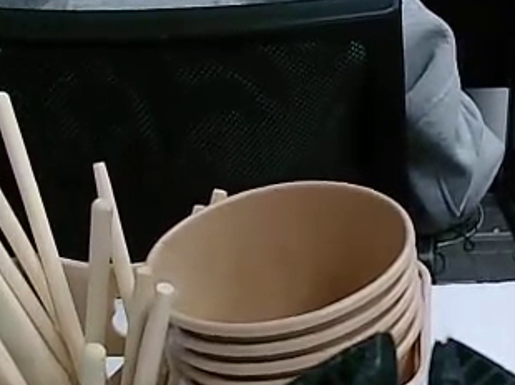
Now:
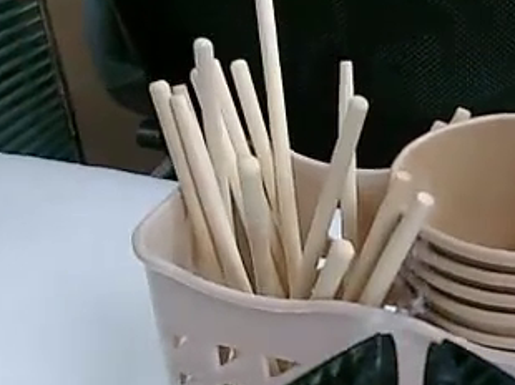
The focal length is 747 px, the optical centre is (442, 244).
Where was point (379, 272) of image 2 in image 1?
[141, 367]
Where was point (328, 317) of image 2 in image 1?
out of view
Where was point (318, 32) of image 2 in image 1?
[118, 126]
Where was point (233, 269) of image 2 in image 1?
out of view
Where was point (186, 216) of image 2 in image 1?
out of view
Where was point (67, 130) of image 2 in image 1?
out of view
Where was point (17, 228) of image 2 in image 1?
out of view
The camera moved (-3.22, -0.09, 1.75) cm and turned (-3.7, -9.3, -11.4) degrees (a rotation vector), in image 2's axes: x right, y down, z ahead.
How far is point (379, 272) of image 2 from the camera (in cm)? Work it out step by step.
Same point in image 1: (141, 367)
Lens distortion: small
With the camera's turn undone = (141, 367) rotated by (3.7, 9.3, 11.4) degrees = (263, 267)
Shift in x = 263 - 379 = -116 px
Pixels from centre = 263 - 442 = -179 px
Depth = (focal length * move right - pixels from centre * move ahead) / shift = (747 * (-3.22) - (-179) * 1.75) / (-116) = (-2405.34 - (-313.25)) / (-116) = -2092.09 / (-116) = 18.0 cm
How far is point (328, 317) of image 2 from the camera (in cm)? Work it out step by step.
Same point in image 1: out of view, so can't triangulate
Depth: about 18.7 cm
